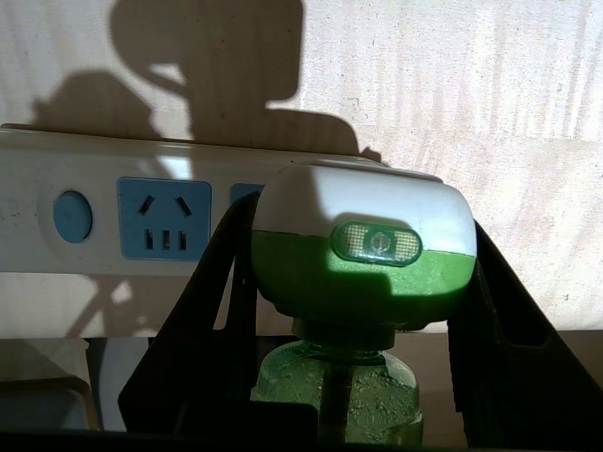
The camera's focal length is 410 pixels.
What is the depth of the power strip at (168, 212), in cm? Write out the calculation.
Real size ≈ 5.6 cm
Endpoints: (167, 275), (171, 142)
Size in the image = sqrt((171 - 167)^2 + (275 - 142)^2) = 133 px
Depth = focal length * real size / size in the image = 410 * 5.6 / 133 = 17.3 cm
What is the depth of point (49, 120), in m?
0.167
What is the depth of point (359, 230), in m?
0.082
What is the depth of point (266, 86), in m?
0.176
